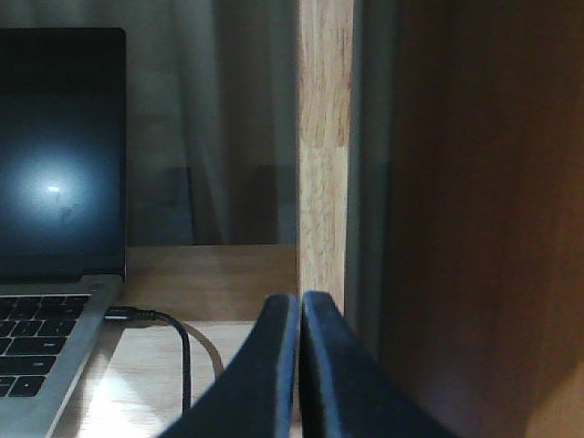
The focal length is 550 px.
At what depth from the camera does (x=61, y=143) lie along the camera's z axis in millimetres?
486

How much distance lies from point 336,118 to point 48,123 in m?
0.368

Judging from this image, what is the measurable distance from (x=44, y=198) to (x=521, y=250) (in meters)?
0.390

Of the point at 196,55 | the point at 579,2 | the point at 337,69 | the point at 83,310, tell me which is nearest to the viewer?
the point at 337,69

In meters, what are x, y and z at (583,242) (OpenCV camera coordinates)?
(0.165, 0.013, 0.313)

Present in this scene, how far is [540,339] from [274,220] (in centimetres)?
35.4

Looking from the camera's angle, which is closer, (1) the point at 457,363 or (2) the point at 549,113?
(2) the point at 549,113

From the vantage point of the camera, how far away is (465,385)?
478 millimetres

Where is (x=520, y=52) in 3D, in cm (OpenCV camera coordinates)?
(15.5, -11.3, 36.8)

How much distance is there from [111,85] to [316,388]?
470mm

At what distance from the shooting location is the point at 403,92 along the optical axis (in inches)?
24.12

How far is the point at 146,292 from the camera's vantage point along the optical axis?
0.461 meters

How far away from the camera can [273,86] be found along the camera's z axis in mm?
587

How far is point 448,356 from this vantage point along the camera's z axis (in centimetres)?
51.2

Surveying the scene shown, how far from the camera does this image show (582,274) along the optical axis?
31.3 cm

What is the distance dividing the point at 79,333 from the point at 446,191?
1.068ft

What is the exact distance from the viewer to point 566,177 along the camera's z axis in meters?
0.321

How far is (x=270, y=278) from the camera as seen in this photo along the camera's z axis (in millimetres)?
485

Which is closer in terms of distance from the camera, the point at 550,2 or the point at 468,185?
the point at 550,2

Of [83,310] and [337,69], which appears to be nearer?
[337,69]

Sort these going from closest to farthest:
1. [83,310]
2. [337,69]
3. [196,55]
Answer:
[337,69]
[83,310]
[196,55]

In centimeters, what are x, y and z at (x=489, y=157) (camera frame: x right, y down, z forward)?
(14.9, -4.7, 41.3)

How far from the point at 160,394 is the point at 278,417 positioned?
0.307 metres
